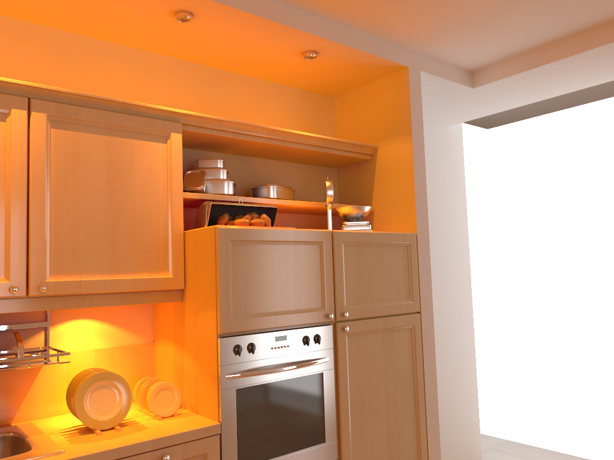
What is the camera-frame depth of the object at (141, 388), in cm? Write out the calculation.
Edge pixels: (152, 376), (140, 407)
True span across the line of sight ≈ 14.0 cm
Span in pixels = √((152 - 140)² + (407 - 376)²) = 33 px
Focal length ≈ 530 px
Distance from the camera = focal length · true span / span in pixels = 530 · 14.0 / 33 = 224.8 cm
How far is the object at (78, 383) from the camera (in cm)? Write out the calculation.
Edge pixels: (103, 368), (73, 415)
True span across the line of sight ≈ 21.3 cm
Span in pixels = √((103 - 73)² + (415 - 368)²) = 56 px
Distance from the camera = focal length · true span / span in pixels = 530 · 21.3 / 56 = 201.6 cm
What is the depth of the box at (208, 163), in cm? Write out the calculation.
Edge pixels: (195, 163), (224, 163)
True span across the line of sight ≈ 14.1 cm
Span in pixels = 224 - 195 = 29 px
Distance from the camera = focal length · true span / span in pixels = 530 · 14.1 / 29 = 257.7 cm
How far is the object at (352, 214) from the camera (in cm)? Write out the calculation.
Edge pixels: (333, 209), (370, 210)
True span across the line of sight ≈ 18.7 cm
Span in pixels = √((370 - 333)² + (210 - 209)²) = 37 px
Distance from the camera = focal length · true span / span in pixels = 530 · 18.7 / 37 = 267.9 cm
